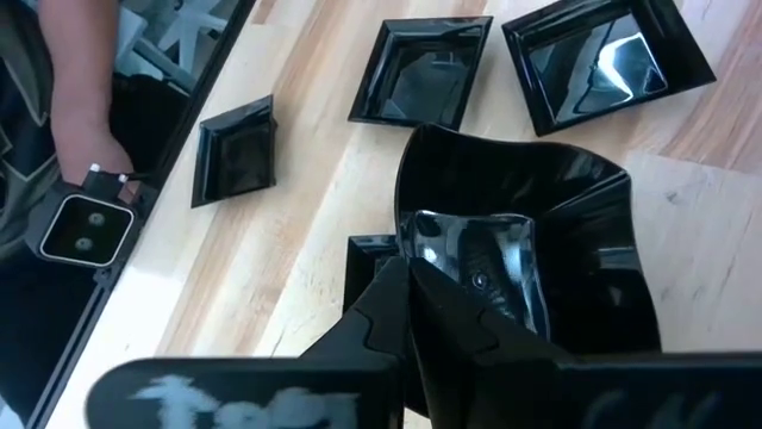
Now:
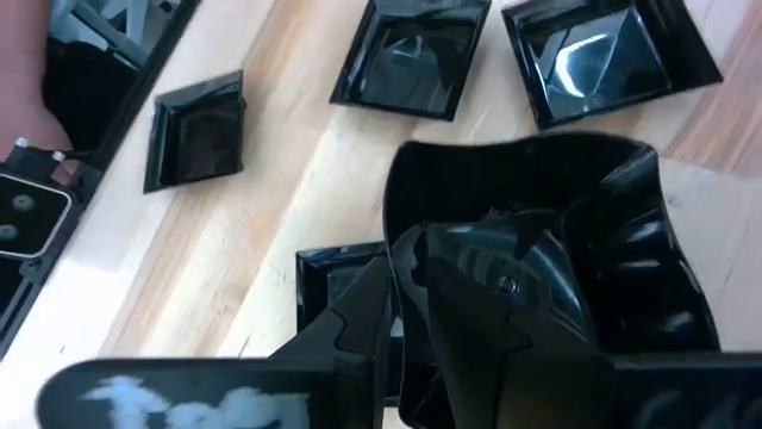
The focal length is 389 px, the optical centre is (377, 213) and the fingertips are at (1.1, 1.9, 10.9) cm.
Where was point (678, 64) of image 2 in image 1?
[673, 67]
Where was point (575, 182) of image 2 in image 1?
[555, 192]
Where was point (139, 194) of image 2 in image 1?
[188, 209]
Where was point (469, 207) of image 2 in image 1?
[465, 203]
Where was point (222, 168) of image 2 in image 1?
[258, 183]
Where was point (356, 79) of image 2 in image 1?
[373, 97]
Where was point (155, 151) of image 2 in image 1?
[200, 171]
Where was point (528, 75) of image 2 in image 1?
[528, 85]
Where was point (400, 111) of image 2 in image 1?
[412, 124]
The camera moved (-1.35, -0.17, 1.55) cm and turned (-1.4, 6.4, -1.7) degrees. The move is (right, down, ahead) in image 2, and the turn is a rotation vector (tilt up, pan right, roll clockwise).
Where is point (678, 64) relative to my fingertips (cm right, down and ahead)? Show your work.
Same point in image 1: (673, 67)
Lens distortion: small
Without the rotation = (673, 67) rotated by (1.4, -6.4, 1.7) degrees = (616, 75)
Parallax in x = 616 - 678 = -62 px
Pixels from centre = 616 - 377 = 239 px
Depth = (focal length * move right - pixels from centre * move ahead) / parallax = (389 * (-1.35) - 239 * 1.55) / (-62) = (-525.15 - 370.45) / (-62) = -895.6 / (-62) = 14.4 cm
Right of the camera ~ 11.3 cm
Down from the camera ~ -5.6 cm
From the fingertips = (right, down, depth) - fingertips = (11.3, -5.6, 14.4) - (1.1, 1.9, 10.9) = (10.2, -7.5, 3.5) cm
Would the fingertips close on that exact spot? no
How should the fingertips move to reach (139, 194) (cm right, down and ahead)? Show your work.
Same point in image 1: (188, 209)
Lens distortion: small
Without the rotation = (188, 209) rotated by (1.4, -6.4, 1.7) degrees = (131, 192)
Parallax in x = 131 - 139 = -8 px, too small to triangulate
Depth by eye ~ 23.4 cm
Right of the camera ~ -14.5 cm
Down from the camera ~ -1.1 cm
From the fingertips = (right, down, depth) - fingertips = (-14.5, -1.1, 23.4) - (1.1, 1.9, 10.9) = (-15.6, -3.0, 12.5) cm
Would the fingertips close on that exact spot? no
